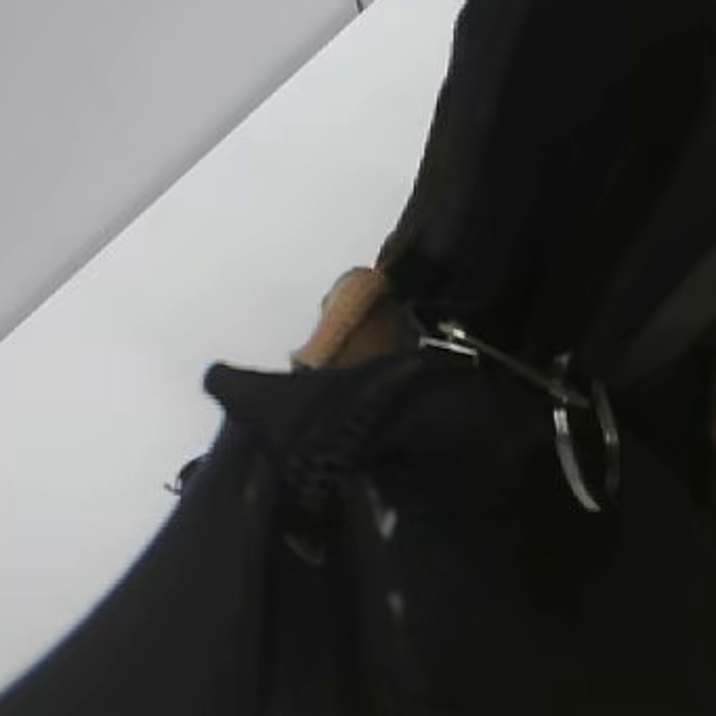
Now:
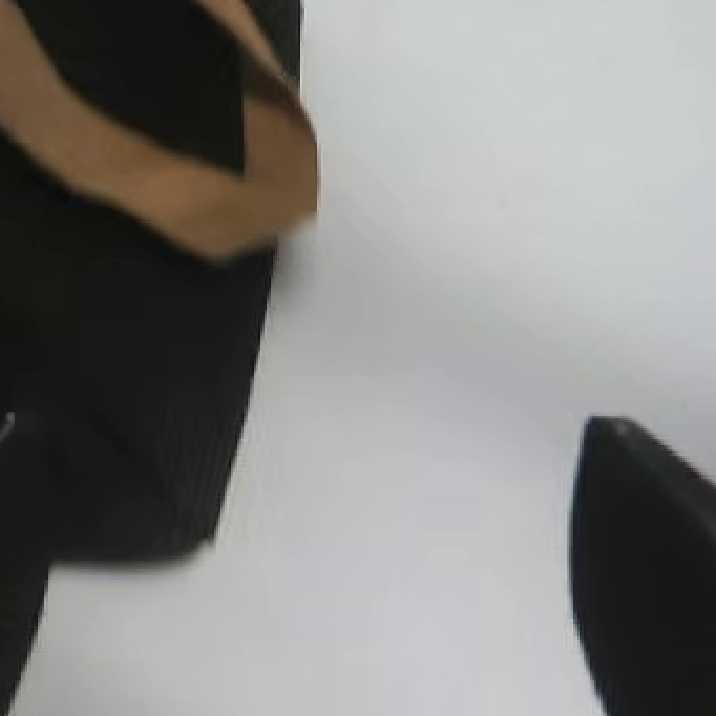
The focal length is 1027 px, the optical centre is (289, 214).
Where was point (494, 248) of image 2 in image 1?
out of view
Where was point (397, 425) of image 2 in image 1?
out of view
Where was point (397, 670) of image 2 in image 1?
out of view
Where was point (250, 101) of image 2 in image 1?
out of view
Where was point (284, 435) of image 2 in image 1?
out of view
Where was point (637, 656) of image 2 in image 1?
on the gripper
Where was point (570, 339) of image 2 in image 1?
out of view
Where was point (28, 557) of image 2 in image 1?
on the gripper
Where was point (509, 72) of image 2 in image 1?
out of view
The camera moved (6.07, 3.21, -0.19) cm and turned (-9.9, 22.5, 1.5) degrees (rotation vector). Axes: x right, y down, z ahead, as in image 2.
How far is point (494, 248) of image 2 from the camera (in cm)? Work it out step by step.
Same point in image 1: out of view, so can't triangulate
Depth ≈ 35.7 cm
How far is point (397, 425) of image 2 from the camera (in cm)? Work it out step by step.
Same point in image 1: out of view, so can't triangulate
Depth ≈ 32.8 cm
